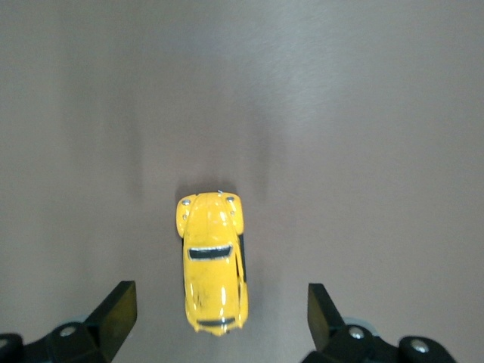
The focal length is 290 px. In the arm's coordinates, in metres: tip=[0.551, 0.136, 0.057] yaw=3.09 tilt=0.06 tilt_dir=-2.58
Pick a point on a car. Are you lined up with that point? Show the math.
Car: pixel (212, 262)
Spot straight below the gripper: (225, 270)
Gap right in the image ≈ -0.008 m
Gap up in the image ≈ 0.006 m
Image right, in the arm's axes = (cos(yaw), sin(yaw)) = (cos(3.09), sin(3.09)) = (-0.999, 0.052)
Image up, in the arm's axes = (-sin(yaw), cos(yaw)) = (-0.052, -0.999)
Move = gap right × image right + gap up × image up = -0.008 × (-0.999, 0.052) + 0.006 × (-0.052, -0.999) = (0.008, -0.006) m
Goal = tip + move = (0.551, 0.136) + (0.008, -0.006) = (0.559, 0.130) m
Length of the move = √(0.008² + (-0.006)²) = 0.010 m
Lined up (within 0.02 m)? 0.010 < 0.02, so yes
